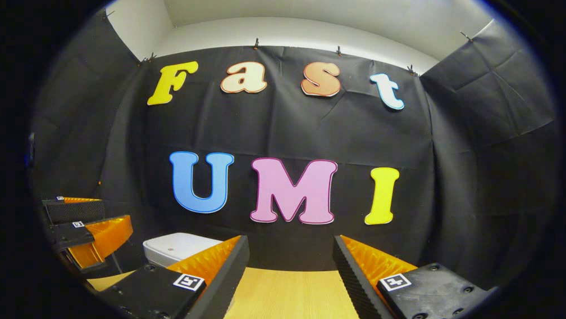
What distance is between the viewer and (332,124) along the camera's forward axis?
0.76 metres

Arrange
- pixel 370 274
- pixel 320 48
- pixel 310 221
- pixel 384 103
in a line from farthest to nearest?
pixel 320 48 → pixel 384 103 → pixel 310 221 → pixel 370 274

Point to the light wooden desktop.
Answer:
(290, 303)

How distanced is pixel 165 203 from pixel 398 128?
1219mm

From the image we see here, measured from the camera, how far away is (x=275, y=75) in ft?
2.73

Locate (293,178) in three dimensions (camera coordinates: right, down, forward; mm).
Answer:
(42, 87, 718)

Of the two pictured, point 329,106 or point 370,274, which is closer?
point 370,274

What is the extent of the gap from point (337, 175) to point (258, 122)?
42.2cm

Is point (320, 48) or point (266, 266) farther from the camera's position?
point (320, 48)

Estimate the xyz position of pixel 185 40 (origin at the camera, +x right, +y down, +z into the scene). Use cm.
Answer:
(-72.7, -99.1, 89.9)

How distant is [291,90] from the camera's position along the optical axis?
0.81 m

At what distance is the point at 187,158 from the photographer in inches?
28.92

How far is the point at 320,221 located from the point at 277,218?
17.9 centimetres

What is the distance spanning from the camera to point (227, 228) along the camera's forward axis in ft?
2.36

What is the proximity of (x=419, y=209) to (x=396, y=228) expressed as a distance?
179mm

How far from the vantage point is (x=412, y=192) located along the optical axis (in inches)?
28.21

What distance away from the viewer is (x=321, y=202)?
2.303ft

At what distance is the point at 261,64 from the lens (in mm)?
856
